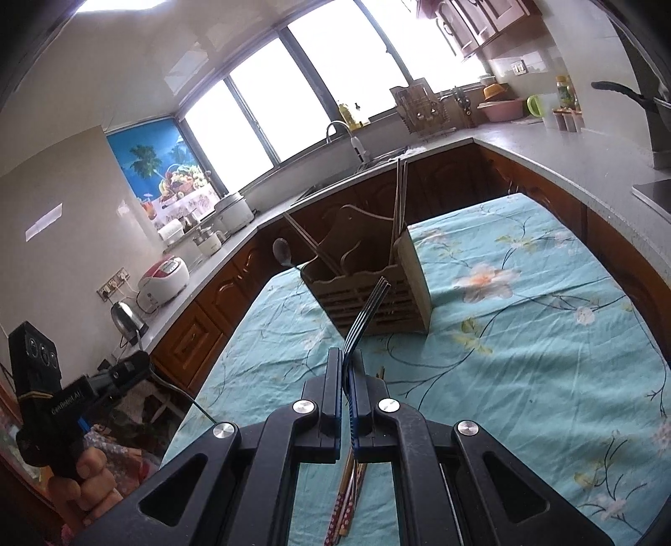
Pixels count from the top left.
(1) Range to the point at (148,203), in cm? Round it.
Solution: 140 cm from the camera.
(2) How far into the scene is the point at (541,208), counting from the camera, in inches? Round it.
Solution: The camera is 15 in from the point at (541,208).
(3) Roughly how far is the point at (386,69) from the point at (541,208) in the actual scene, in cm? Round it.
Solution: Straight line: 161 cm.
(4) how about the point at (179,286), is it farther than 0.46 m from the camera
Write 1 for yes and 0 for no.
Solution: 1
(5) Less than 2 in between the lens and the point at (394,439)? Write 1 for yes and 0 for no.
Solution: 0
